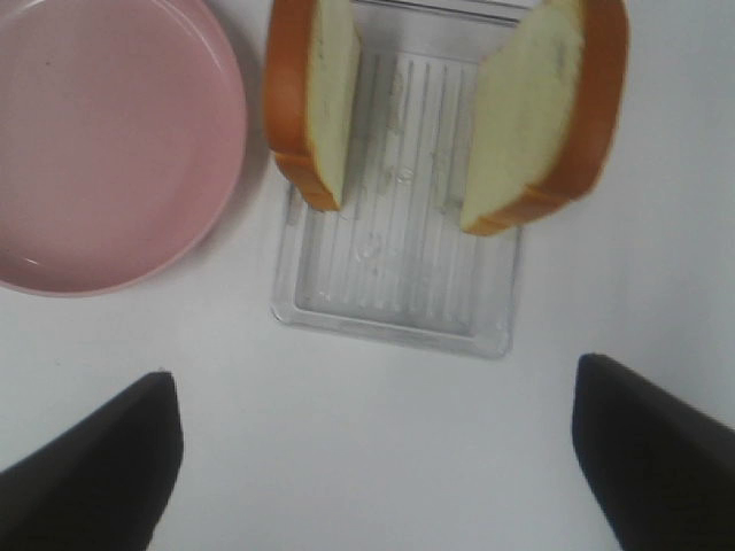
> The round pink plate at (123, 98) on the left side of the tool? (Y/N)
Y.
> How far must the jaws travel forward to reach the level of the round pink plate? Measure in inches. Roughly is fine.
10 inches in the pointing direction.
